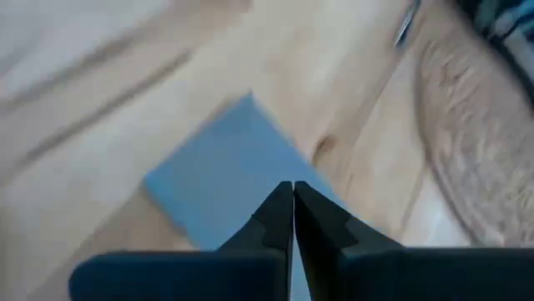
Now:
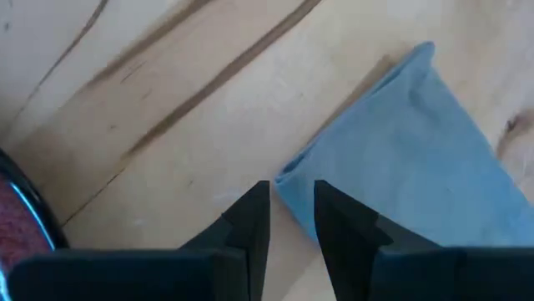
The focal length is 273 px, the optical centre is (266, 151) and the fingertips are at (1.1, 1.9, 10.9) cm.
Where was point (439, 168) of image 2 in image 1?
[272, 171]
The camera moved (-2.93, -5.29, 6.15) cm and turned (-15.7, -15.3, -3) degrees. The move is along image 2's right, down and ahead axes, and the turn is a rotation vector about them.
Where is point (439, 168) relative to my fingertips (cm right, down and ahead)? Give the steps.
Match in image 1: (272, 171)
Lens distortion: small
With the camera's turn undone = (272, 171) rotated by (15.7, 15.3, 3) degrees = (349, 97)
Disparity in x = 349 - 439 = -90 px
Pixels from centre = 349 - 266 = 83 px
Depth = (focal length × move right - pixels from centre × move ahead) / disparity = (273 × (-2.93) - 83 × 6.15) / (-90) = (-799.89 - 510.45) / (-90) = -1310.34 / (-90) = 14.6 cm
Right of the camera = (x - centre x) × depth / focal length = (439 - 266) × 14.6 / 273 = 9.3 cm
Down from the camera = (y - centre y) × depth / focal length = (168 - 151) × 14.6 / 273 = 0.9 cm
Offset = (right, down, depth) - fingertips = (9.3, 0.9, 14.6) - (1.1, 1.9, 10.9) = (8.2, -1.0, 3.7) cm
If I closed now, would that point be between the fingertips? no
